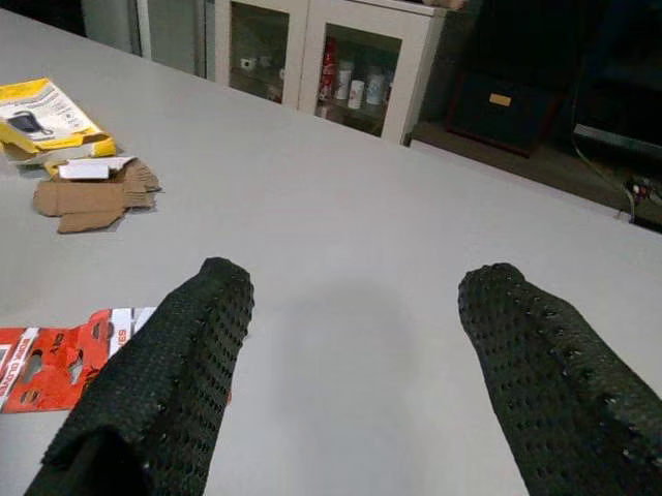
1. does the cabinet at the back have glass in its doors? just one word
yes
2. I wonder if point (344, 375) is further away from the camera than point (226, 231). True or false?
False.
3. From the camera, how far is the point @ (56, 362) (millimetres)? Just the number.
233
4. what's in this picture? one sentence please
two black, textured gripper fingers reach over a pale grey surface with some torn packaging on the left and a glass-doored cabinet in the background.
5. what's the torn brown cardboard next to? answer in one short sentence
it's next to the yellow packaging.
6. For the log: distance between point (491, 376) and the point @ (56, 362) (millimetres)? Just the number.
242
